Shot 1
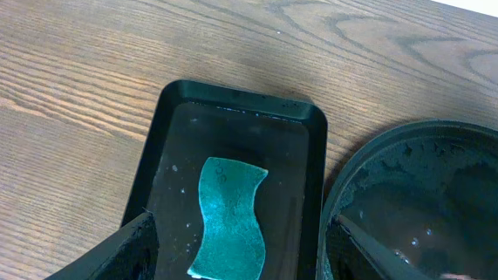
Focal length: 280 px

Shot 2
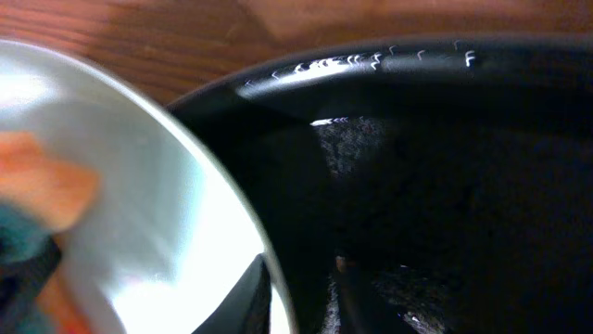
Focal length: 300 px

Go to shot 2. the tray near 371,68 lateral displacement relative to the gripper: 0.8 inches to the right
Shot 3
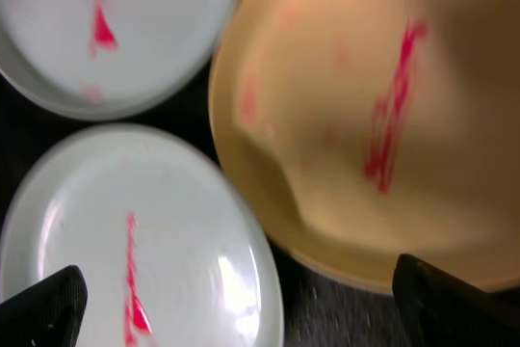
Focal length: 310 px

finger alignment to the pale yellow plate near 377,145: 2.9 inches to the right, 0.7 inches up
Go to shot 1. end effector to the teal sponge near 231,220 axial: 5.4 inches
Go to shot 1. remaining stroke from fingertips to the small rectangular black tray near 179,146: 8.5 inches
